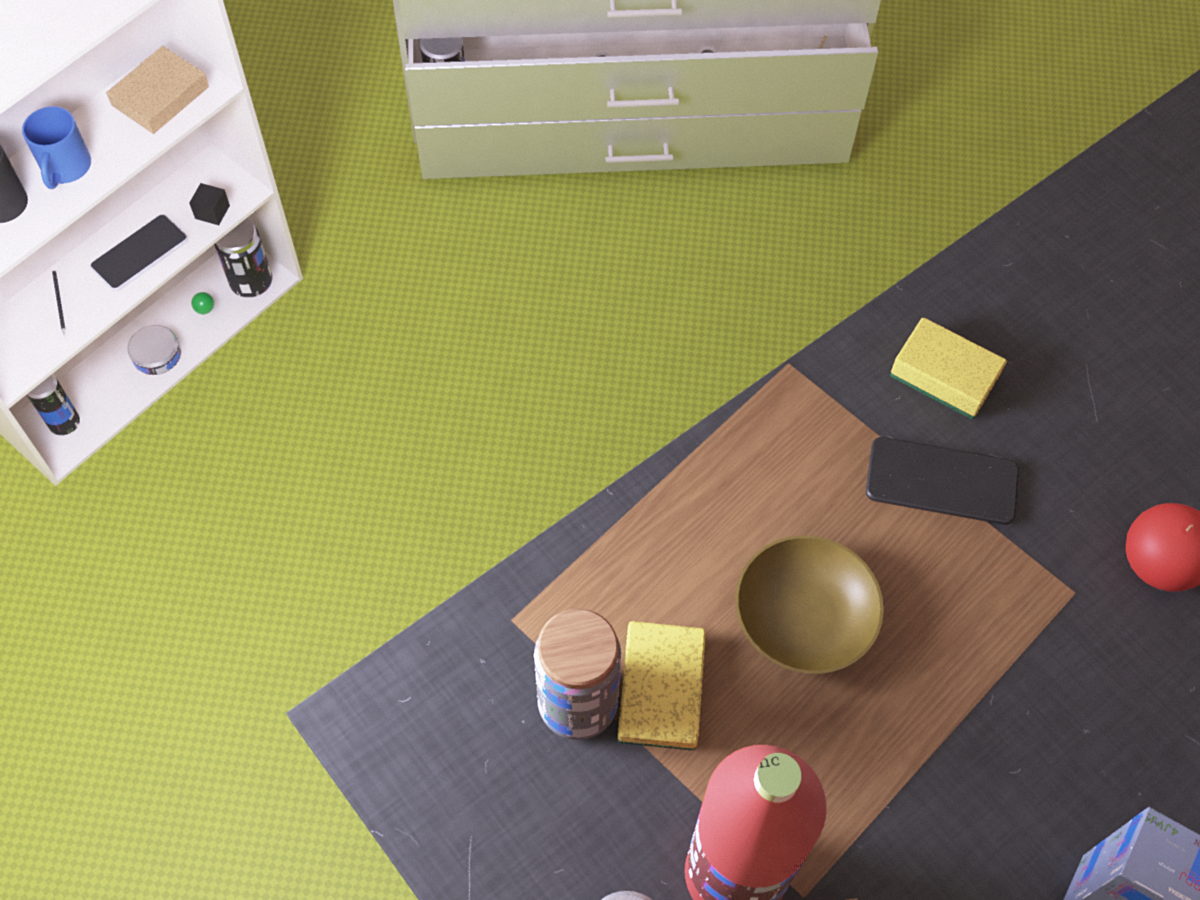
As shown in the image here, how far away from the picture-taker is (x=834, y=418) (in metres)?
1.492

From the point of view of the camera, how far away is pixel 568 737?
132.5cm

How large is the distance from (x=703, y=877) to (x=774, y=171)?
5.984ft

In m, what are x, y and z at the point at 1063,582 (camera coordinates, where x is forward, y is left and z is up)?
(1.413, -0.443, -0.127)

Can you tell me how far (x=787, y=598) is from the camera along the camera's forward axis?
54.95 inches

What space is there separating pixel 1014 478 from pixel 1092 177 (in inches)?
15.91

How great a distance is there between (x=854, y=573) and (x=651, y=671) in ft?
0.711

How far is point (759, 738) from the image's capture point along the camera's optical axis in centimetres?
133.6

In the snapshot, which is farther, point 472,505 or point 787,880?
point 472,505

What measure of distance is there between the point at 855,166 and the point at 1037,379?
134.1cm

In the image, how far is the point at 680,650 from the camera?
1.349 m

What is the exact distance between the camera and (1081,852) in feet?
4.243

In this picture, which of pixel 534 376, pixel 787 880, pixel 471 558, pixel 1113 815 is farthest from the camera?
pixel 534 376

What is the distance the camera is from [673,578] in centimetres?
140.8

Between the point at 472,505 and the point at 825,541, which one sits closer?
the point at 825,541

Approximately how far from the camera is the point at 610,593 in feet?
4.593

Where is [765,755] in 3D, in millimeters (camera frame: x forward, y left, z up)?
(1058, -118, -219)
